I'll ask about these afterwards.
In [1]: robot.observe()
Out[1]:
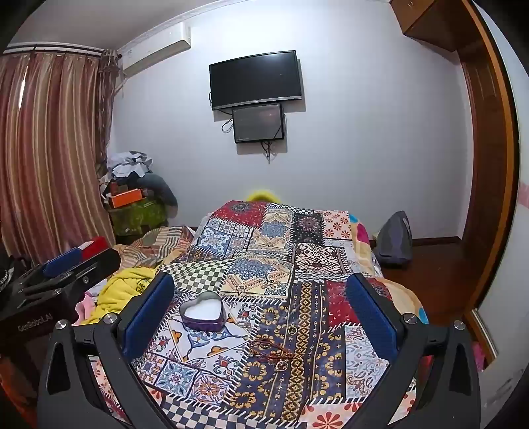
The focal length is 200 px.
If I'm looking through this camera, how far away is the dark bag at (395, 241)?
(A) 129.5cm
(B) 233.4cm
A
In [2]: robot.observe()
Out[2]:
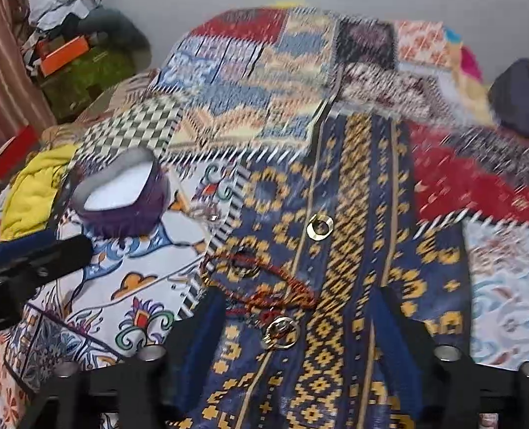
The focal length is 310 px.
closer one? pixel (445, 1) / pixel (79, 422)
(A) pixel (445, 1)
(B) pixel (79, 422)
B
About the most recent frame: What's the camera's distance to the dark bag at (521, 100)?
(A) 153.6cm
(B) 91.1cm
B
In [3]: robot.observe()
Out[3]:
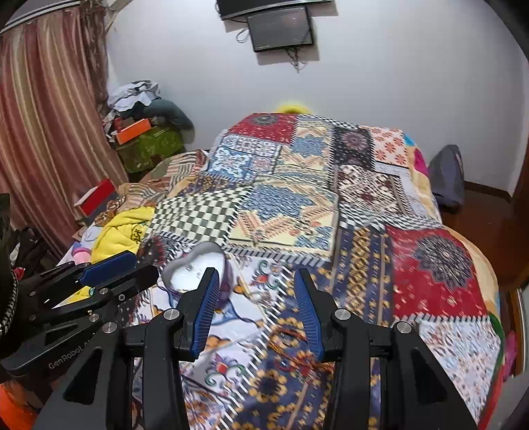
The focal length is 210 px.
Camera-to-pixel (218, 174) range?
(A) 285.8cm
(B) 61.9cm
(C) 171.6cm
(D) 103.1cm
B
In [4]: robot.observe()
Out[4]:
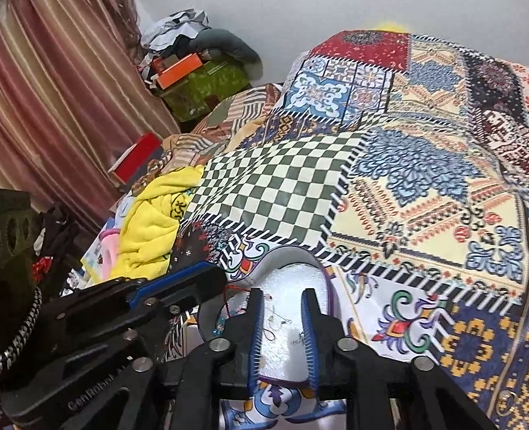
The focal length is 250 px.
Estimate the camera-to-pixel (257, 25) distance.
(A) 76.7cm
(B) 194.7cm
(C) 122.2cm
C
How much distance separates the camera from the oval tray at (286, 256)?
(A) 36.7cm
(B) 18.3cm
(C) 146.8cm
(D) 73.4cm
B
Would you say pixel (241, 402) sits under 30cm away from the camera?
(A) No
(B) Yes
B
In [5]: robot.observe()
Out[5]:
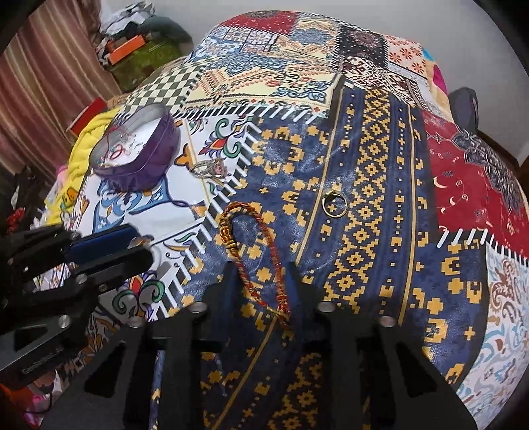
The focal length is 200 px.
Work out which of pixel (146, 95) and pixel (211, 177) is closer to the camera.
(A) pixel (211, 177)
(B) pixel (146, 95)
A
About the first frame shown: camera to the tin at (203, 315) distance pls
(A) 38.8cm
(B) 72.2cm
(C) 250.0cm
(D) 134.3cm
A
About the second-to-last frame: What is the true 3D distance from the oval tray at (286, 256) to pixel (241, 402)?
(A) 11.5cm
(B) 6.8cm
A
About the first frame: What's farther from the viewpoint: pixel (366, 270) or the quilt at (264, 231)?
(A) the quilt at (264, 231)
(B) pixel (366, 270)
A
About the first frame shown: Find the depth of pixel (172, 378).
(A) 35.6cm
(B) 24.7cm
B
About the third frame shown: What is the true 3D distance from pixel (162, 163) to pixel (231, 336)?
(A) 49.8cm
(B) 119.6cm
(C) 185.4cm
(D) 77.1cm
B
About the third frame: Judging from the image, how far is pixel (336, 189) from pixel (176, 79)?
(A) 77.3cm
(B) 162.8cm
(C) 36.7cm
B
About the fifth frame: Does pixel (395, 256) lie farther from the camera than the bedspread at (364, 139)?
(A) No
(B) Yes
A
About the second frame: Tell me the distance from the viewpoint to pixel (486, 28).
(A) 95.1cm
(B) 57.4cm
A
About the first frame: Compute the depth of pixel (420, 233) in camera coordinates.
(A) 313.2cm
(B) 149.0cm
B
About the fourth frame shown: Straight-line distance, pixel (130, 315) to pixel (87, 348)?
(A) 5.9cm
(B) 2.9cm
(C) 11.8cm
B
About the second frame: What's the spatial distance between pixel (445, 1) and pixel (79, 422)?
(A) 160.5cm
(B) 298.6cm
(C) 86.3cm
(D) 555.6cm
A
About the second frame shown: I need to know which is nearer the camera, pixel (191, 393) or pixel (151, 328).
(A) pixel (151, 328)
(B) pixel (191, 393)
B
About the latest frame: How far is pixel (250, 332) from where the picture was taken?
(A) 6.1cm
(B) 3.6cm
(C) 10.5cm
C
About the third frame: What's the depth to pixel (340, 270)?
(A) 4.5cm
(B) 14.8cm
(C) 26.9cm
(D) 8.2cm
C
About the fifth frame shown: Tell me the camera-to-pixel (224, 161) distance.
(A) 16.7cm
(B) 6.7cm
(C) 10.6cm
A
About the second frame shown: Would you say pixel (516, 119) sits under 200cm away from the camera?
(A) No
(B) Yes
B
